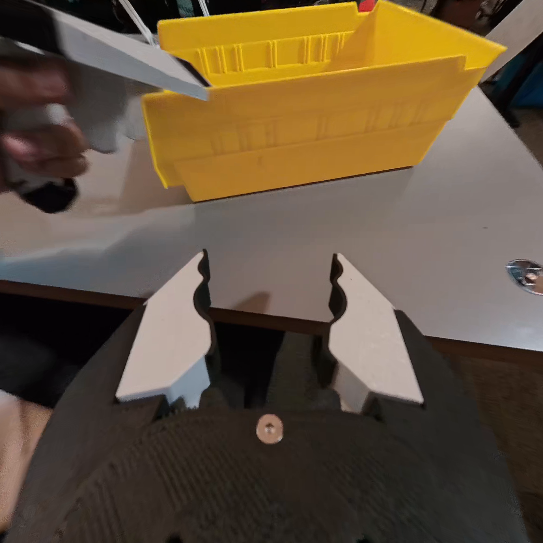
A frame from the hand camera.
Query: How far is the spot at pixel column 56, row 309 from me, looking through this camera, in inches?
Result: Around 10.2 inches
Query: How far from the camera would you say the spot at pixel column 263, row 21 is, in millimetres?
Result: Around 280 millimetres
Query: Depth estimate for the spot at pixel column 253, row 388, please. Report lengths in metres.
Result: Around 0.317 metres
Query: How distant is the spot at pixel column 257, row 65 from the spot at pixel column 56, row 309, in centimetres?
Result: Around 39.7 centimetres
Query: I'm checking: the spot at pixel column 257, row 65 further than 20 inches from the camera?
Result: No
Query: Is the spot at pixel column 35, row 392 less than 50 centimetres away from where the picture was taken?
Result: Yes
